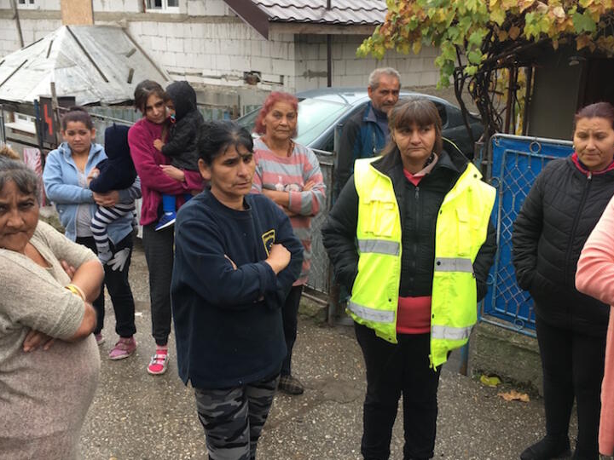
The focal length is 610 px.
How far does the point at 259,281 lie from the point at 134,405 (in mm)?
1925

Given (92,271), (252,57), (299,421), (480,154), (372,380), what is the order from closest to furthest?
1. (92,271)
2. (372,380)
3. (299,421)
4. (480,154)
5. (252,57)

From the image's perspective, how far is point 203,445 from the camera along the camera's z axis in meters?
3.43

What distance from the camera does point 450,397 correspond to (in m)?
3.88

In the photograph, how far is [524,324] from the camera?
3843mm

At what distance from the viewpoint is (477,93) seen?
5.40m

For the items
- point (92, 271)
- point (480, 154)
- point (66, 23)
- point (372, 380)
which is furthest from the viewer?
point (66, 23)

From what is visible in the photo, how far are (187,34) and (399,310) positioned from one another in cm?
907

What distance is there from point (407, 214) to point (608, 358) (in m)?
1.00

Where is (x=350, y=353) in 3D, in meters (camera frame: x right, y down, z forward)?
(0.33, 0.92, 4.51)

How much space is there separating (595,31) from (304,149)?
7.88 ft

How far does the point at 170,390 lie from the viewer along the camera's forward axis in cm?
401

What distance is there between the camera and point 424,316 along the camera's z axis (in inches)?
107

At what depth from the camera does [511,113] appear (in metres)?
6.21

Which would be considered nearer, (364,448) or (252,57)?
(364,448)

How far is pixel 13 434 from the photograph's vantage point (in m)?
2.16

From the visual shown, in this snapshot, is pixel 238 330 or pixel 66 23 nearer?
pixel 238 330

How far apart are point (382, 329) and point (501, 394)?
5.30 ft

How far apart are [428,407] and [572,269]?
0.94 metres

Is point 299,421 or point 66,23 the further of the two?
point 66,23

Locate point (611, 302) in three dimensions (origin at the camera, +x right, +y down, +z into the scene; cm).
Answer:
(106, 25, 206)

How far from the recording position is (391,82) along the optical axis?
4.19 m

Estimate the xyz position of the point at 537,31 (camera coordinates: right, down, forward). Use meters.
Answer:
(1.60, -1.38, 4.15)
